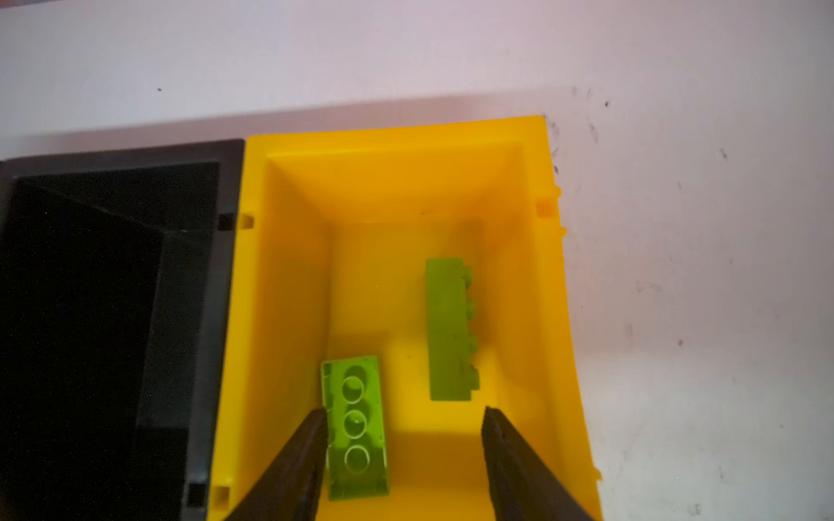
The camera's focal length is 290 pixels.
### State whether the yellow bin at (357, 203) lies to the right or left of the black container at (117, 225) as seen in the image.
Right.

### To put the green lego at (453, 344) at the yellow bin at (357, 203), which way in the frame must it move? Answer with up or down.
Up.

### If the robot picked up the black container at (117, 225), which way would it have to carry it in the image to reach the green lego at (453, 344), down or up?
Down.

